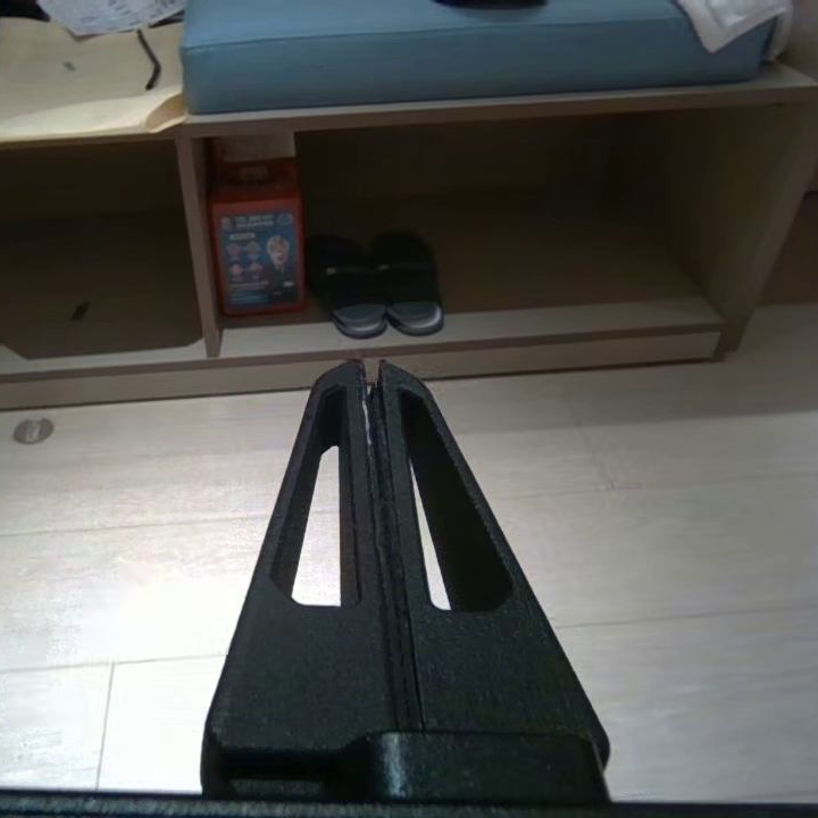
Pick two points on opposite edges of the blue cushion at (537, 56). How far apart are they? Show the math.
True size ≈ 70.3 cm
Opposite edges: (182, 56), (761, 56)
Size in pixels = 761 - 182 = 579 px
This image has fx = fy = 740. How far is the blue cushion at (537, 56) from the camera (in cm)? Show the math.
Distance from the camera = focal length · true size / size in pixels = 740 · 70.3 / 579 = 89.8 cm
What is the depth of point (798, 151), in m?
0.961
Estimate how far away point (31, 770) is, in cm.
73.2
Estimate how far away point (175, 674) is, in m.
0.809
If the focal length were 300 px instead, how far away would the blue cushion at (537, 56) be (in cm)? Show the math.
Distance from the camera = focal length · true size / size in pixels = 300 · 70.3 / 579 = 36.4 cm
